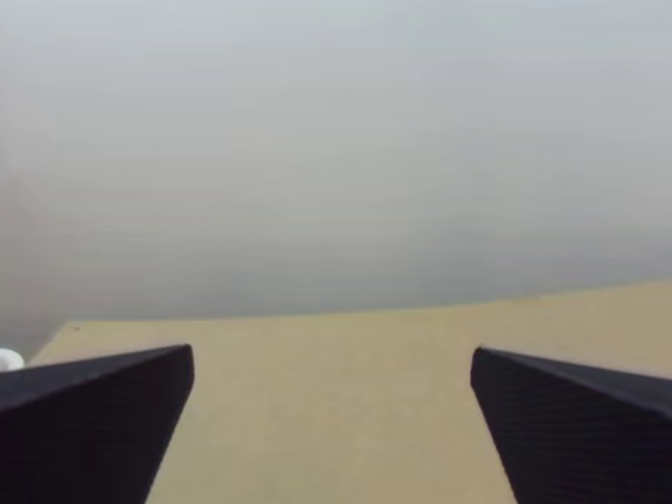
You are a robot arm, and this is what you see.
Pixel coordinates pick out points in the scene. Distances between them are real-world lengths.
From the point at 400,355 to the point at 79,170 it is 52 centimetres.
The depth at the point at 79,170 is 61 centimetres.
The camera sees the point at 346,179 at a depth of 67 centimetres.
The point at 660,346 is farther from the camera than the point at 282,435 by 10 centimetres.
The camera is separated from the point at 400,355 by 40 centimetres.
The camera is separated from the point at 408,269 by 72 centimetres.
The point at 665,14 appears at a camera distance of 66 centimetres.
